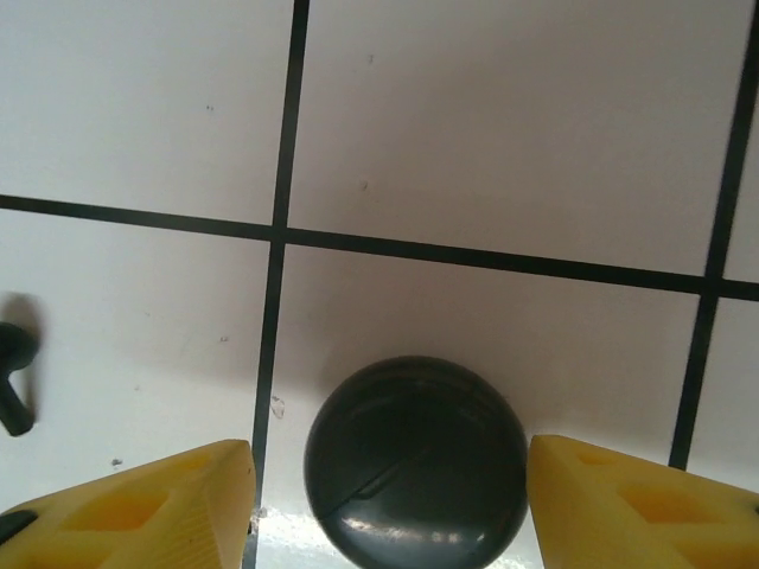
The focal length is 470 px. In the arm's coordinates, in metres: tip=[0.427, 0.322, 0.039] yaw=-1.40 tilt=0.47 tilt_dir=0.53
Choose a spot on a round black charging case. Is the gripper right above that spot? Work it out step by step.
Round black charging case: pixel (414, 464)
Spot straight below the gripper: (394, 450)
Gap right in the image ≈ 0.005 m
Gap up in the image ≈ -0.003 m
Image right, in the arm's axes = (cos(yaw), sin(yaw)) = (cos(-1.40), sin(-1.40)) = (0.170, -0.985)
Image up, in the arm's axes = (-sin(yaw), cos(yaw)) = (0.985, 0.170)
Move = gap right × image right + gap up × image up = 0.005 × (0.170, -0.985) + (-0.003) × (0.985, 0.170) = (-0.002, -0.005) m
New position = tip + move = (0.427, 0.322) + (-0.002, -0.005) = (0.425, 0.317) m
Distance to move = √((-0.002)² + (-0.005)²) = 0.005 m
Lined up (within 0.02 m)? 0.005 < 0.02, so yes
